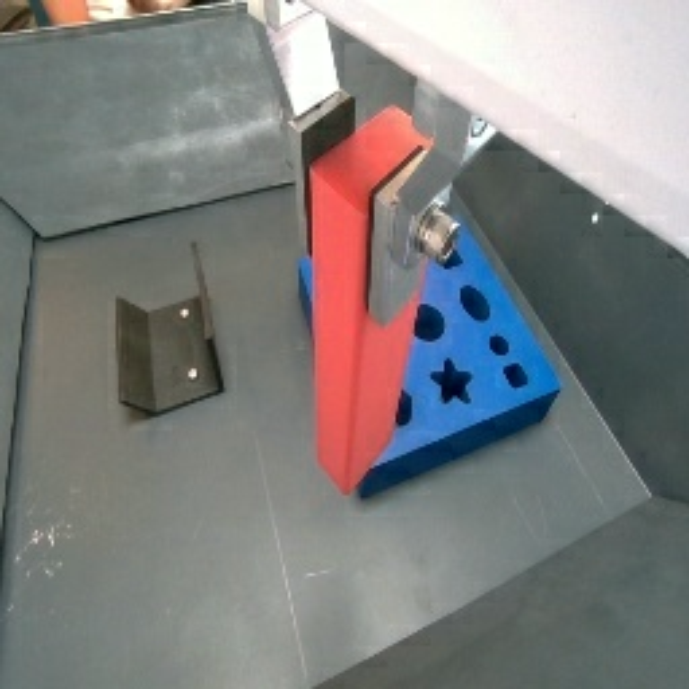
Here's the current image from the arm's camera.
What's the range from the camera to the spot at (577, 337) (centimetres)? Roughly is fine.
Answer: Roughly 51 centimetres.
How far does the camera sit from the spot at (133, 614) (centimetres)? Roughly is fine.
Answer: Roughly 37 centimetres.
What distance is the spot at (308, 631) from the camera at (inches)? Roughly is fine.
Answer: Roughly 15 inches.
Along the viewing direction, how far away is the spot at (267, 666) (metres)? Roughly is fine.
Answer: Roughly 0.36 metres.
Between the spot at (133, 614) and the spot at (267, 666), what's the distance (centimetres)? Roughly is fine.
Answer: Roughly 13 centimetres.
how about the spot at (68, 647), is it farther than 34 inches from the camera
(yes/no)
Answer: No.
